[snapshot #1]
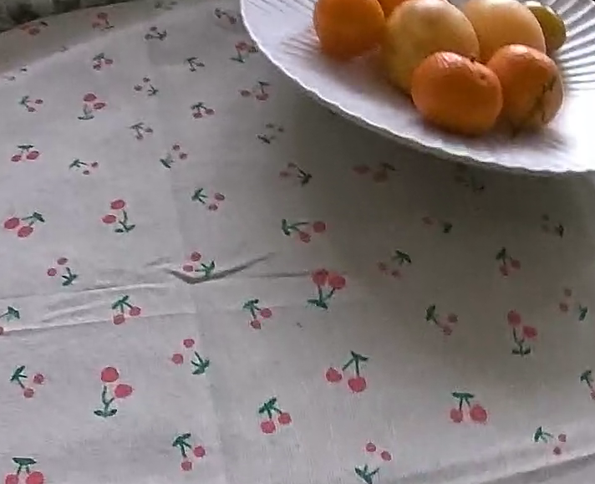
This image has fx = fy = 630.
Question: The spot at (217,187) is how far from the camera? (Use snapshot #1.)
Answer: 26.2 centimetres.

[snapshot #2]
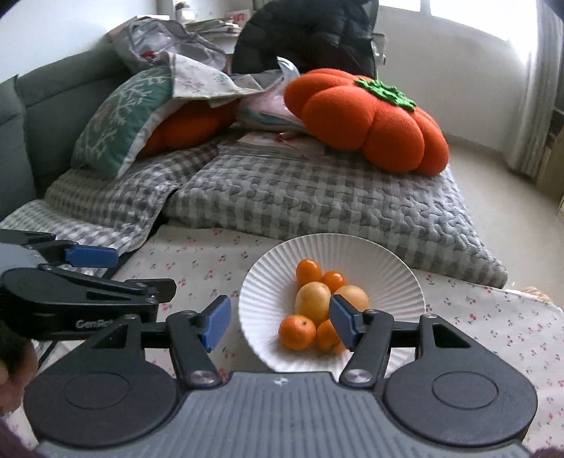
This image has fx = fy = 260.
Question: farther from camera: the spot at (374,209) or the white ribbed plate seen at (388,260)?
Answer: The spot at (374,209).

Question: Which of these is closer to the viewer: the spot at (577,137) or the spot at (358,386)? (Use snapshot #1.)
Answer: The spot at (358,386).

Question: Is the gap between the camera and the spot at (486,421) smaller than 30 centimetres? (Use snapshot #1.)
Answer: Yes.

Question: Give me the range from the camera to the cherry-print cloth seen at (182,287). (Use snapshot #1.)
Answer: 23.0 centimetres.

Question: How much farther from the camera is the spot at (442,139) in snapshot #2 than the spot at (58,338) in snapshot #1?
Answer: 20.5 centimetres.

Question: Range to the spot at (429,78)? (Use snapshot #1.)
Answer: 24.4 centimetres.

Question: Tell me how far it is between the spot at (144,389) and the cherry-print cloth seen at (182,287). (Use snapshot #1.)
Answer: 4.4 centimetres.

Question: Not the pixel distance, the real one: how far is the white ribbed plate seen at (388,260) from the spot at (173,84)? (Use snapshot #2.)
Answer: 55.1 centimetres.

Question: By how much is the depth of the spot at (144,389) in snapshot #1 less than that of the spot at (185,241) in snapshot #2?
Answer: 22.8 centimetres.

